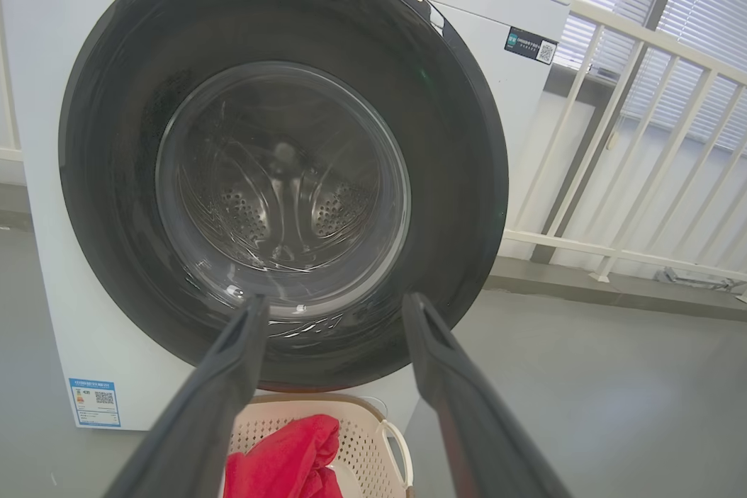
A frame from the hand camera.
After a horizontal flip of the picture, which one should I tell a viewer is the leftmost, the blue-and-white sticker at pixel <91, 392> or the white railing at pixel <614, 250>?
the white railing
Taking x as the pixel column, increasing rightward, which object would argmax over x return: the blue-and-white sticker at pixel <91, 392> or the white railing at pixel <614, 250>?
the white railing
